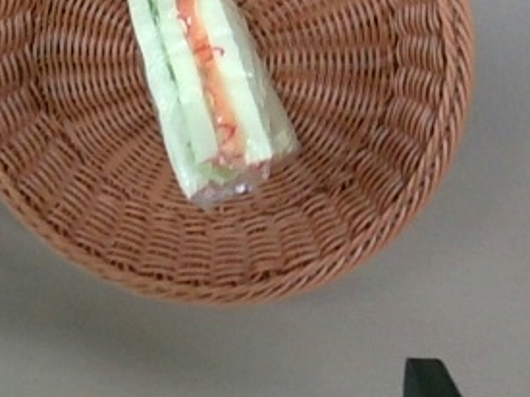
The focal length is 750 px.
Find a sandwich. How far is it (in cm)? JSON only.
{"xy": [226, 128], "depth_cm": 35.3}
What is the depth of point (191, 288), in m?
0.457
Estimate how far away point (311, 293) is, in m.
0.516
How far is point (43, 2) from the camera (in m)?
0.450
